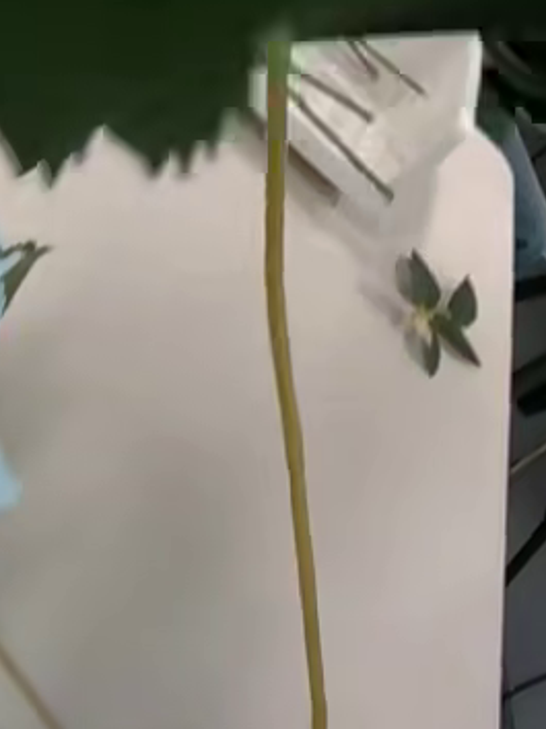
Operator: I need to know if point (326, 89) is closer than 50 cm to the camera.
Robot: Nope.
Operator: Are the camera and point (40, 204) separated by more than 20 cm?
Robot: Yep.
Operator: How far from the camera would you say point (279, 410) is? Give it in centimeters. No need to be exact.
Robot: About 49 cm.
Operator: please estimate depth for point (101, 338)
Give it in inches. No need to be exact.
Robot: About 17 in.
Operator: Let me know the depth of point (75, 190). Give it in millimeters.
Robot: About 474 mm.
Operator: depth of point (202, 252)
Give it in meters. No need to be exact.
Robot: About 0.52 m.
